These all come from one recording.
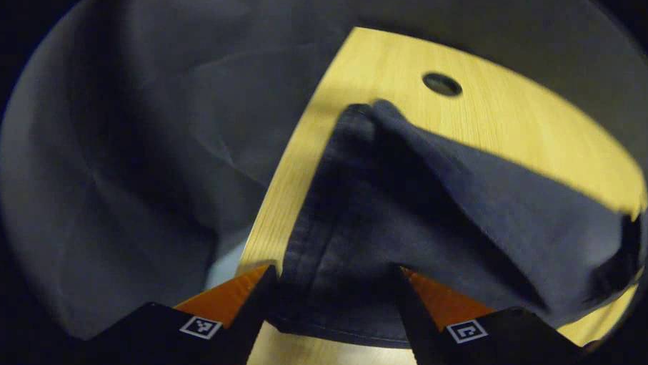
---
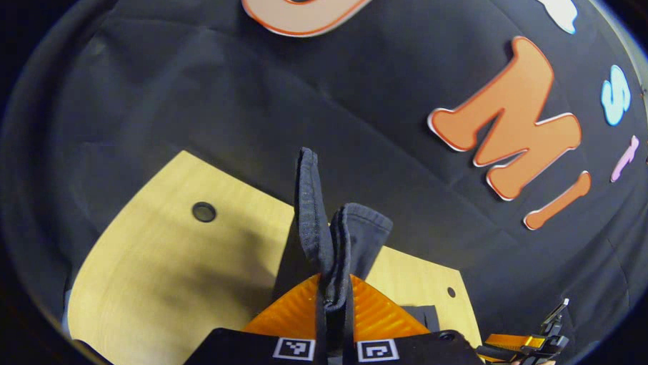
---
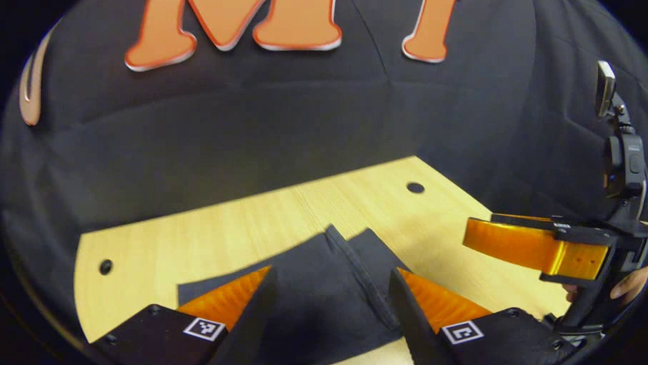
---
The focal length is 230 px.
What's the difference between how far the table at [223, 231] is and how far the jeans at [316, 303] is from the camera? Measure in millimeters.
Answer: about 121 mm
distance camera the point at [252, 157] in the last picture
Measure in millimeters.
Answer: about 448 mm
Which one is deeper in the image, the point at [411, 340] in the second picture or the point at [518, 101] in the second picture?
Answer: the point at [518, 101] in the second picture
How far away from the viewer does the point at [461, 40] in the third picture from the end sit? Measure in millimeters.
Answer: about 259 mm
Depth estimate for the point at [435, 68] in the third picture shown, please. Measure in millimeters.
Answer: about 445 mm
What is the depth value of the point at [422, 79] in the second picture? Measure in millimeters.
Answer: about 321 mm
